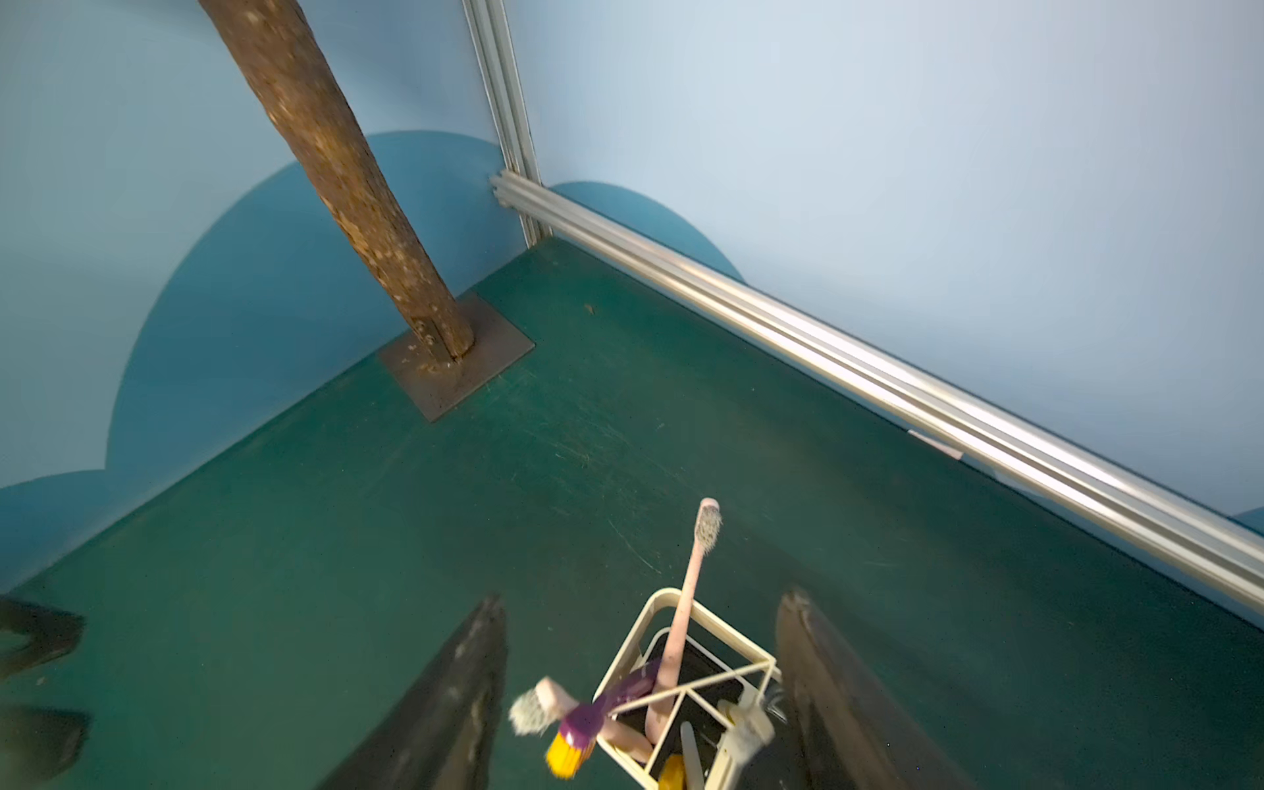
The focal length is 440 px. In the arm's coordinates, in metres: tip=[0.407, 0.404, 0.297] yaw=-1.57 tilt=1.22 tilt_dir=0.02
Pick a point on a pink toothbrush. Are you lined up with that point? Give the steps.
Pink toothbrush: pixel (683, 614)
Spot straight below the gripper: (653, 733)
Error right in the picture ≈ 0.019 m
Error up in the picture ≈ 0.052 m
Picture right, in the arm's axes = (cos(yaw), sin(yaw)) = (cos(-1.57), sin(-1.57)) = (0.001, -1.000)
Picture up, in the arm's axes = (-sin(yaw), cos(yaw)) = (1.000, 0.001)
Move = error right × picture right + error up × picture up = 0.019 × (0.001, -1.000) + 0.052 × (1.000, 0.001) = (0.052, -0.019) m
Target = tip + move = (0.407, 0.404) + (0.052, -0.019) = (0.459, 0.385) m
Distance to move = √(0.052² + (-0.019)²) = 0.055 m
Lined up (within 0.02 m)? 0.055 ≥ 0.02, so no
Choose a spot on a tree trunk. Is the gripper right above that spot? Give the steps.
Tree trunk: pixel (342, 177)
Spot straight below the gripper: (653, 733)
Error right in the picture ≈ -0.240 m
Error up in the picture ≈ 0.315 m
Picture right, in the arm's axes = (cos(yaw), sin(yaw)) = (cos(-1.57), sin(-1.57)) = (0.001, -1.000)
Picture up, in the arm's axes = (-sin(yaw), cos(yaw)) = (1.000, 0.001)
Move = error right × picture right + error up × picture up = -0.240 × (0.001, -1.000) + 0.315 × (1.000, 0.001) = (0.315, 0.240) m
Target = tip + move = (0.407, 0.404) + (0.315, 0.240) = (0.722, 0.644) m
Distance to move = √(0.315² + 0.240²) = 0.396 m
Lined up (within 0.02 m)? 0.396 ≥ 0.02, so no
